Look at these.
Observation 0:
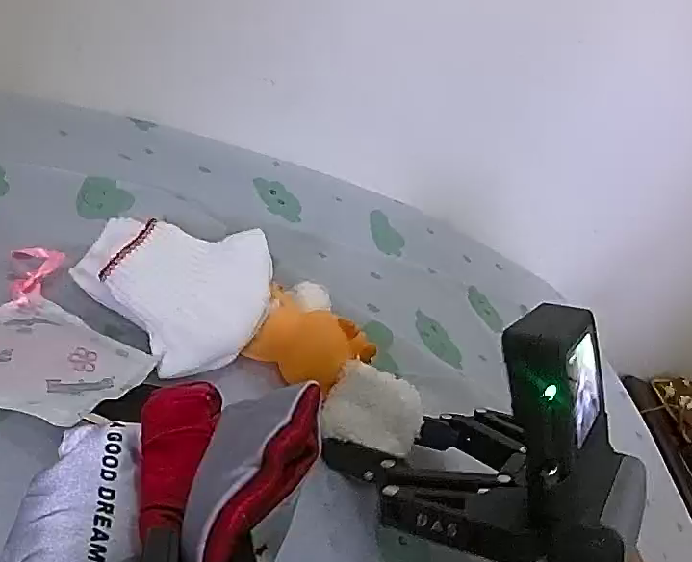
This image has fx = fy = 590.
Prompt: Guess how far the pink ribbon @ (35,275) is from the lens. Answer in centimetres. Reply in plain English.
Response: Estimated at 31.8 cm.

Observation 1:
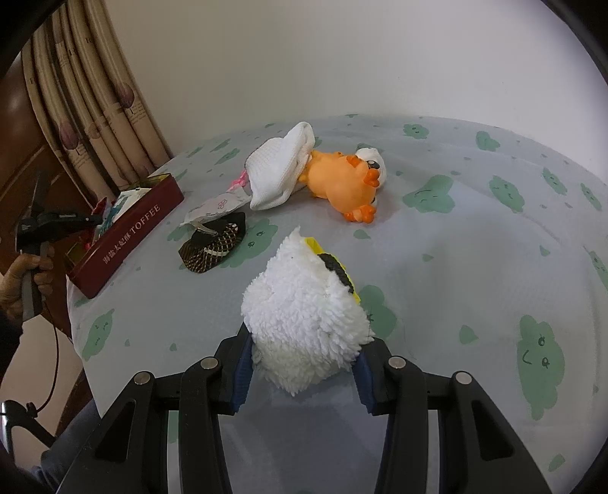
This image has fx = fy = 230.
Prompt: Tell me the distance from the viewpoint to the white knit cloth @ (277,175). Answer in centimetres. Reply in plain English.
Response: Somewhere near 21.0 cm.

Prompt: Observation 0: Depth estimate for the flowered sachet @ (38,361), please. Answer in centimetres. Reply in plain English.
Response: I'd say 26.5 cm.

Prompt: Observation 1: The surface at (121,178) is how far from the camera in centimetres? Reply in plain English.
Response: 71.4 cm, roughly.

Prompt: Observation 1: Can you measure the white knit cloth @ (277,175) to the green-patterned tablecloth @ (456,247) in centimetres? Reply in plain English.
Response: Around 16.7 cm, point to point.

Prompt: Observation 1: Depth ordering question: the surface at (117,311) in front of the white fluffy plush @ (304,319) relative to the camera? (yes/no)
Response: no

